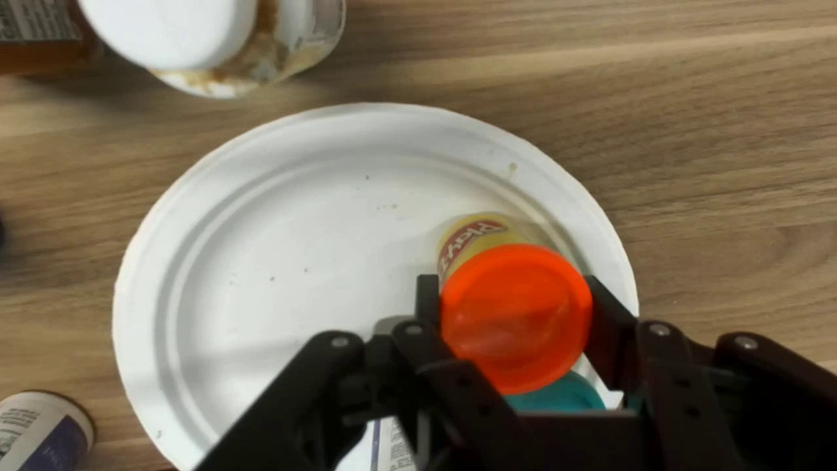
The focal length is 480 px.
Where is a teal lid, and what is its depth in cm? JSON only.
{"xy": [567, 394], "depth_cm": 16.9}
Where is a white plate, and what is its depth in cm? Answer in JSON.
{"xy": [283, 246], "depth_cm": 19.9}
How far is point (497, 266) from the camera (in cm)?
14.8
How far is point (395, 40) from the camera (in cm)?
17.2
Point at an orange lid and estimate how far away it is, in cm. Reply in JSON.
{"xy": [515, 301], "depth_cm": 15.1}
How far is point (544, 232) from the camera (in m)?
0.19
